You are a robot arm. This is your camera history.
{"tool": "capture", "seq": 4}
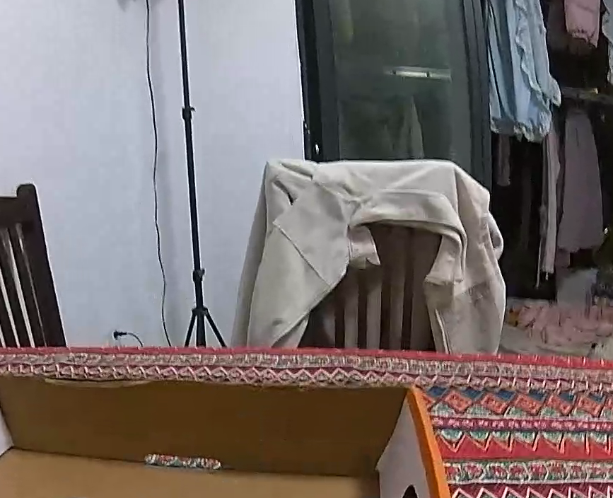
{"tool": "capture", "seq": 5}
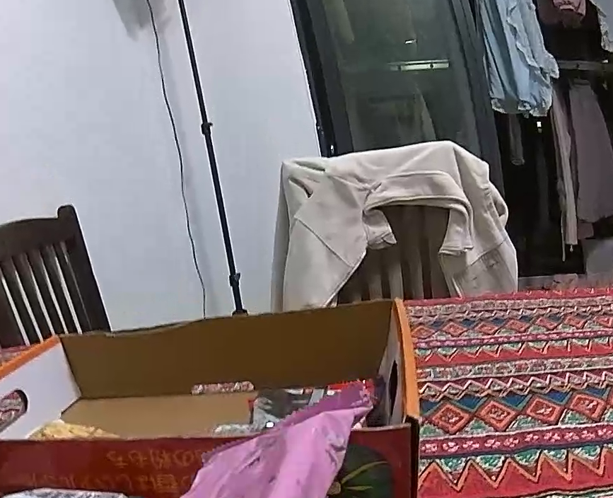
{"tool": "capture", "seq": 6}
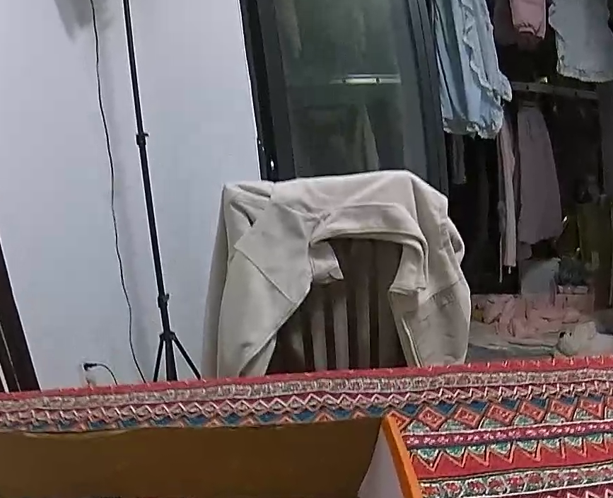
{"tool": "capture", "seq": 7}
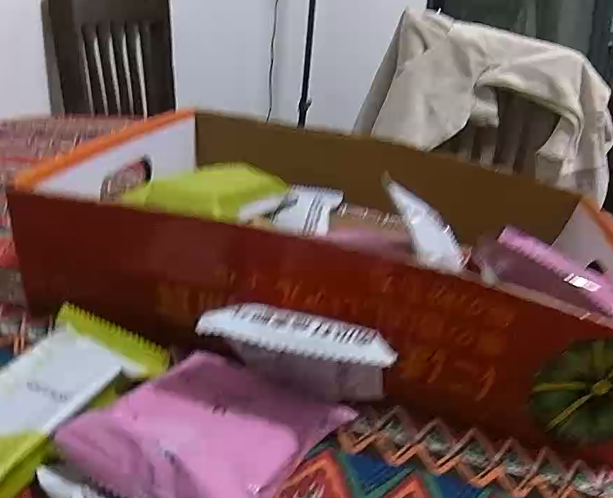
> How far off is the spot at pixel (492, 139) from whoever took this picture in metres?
About 1.2 metres
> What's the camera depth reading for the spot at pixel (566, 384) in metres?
About 0.2 metres
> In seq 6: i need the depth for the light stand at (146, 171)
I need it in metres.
About 1.7 metres
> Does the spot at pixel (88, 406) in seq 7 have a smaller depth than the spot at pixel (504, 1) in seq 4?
Yes
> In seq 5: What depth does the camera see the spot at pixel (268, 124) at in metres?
About 2.0 metres
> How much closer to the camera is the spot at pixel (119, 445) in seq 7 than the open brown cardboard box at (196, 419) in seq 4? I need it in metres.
0.2 metres
